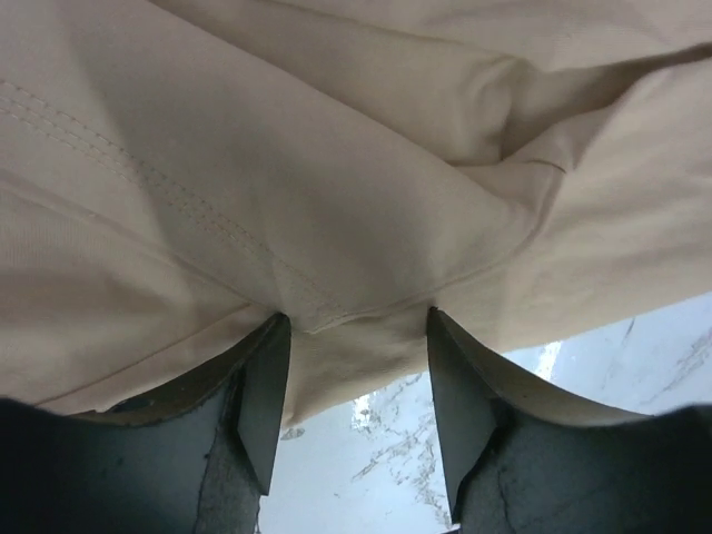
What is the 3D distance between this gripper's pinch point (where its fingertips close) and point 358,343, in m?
0.010

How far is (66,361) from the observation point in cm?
13.5

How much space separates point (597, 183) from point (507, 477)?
112 mm

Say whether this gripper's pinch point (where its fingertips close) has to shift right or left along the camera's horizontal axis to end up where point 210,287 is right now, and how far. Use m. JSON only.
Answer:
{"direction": "left", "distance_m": 0.045}

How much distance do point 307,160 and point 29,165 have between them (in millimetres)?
66

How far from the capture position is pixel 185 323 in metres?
0.140

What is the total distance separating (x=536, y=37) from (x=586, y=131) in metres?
0.034

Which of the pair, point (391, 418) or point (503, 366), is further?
point (391, 418)

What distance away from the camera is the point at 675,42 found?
4.88 inches

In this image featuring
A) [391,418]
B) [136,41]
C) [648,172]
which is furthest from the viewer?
[391,418]

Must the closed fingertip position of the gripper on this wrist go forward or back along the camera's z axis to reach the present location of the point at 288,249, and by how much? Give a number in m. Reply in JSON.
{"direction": "back", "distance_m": 0.020}

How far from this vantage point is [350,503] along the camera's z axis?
0.238 meters

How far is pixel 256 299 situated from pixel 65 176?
61 millimetres

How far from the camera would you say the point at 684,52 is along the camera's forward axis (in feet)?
0.430

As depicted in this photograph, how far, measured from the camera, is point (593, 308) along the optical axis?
179 millimetres

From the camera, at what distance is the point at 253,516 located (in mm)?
104

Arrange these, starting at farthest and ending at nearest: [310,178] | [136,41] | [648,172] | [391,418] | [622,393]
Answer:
[622,393] > [391,418] > [648,172] > [310,178] > [136,41]

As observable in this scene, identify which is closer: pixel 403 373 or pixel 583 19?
pixel 583 19

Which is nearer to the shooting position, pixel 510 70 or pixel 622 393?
pixel 510 70

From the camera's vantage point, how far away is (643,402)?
0.260m

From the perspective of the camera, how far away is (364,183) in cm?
11.9

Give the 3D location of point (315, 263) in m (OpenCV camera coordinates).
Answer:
(-0.014, -0.002, 0.133)

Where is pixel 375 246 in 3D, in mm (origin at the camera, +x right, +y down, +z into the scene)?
(4, -7, 131)

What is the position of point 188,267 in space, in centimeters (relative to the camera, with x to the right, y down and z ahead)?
(-5.2, 0.0, 12.9)

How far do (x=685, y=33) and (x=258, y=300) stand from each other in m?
0.149

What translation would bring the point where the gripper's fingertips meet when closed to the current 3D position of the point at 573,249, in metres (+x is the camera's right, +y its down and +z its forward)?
(0.079, -0.026, 0.009)

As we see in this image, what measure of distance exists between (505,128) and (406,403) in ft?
0.418
